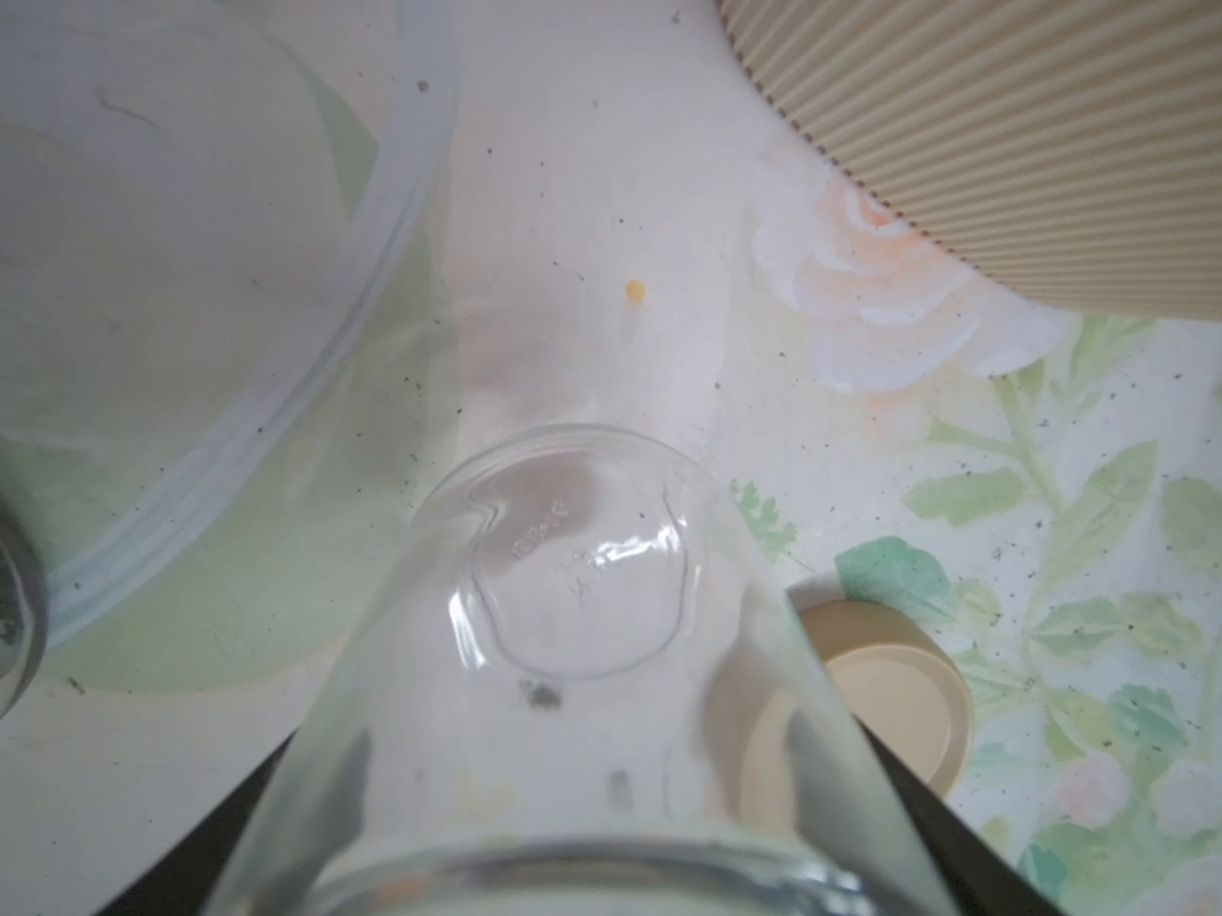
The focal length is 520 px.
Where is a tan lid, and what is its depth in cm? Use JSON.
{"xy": [899, 681], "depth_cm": 17.7}
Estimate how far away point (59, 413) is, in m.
0.150
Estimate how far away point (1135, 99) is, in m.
0.081
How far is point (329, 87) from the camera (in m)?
0.139
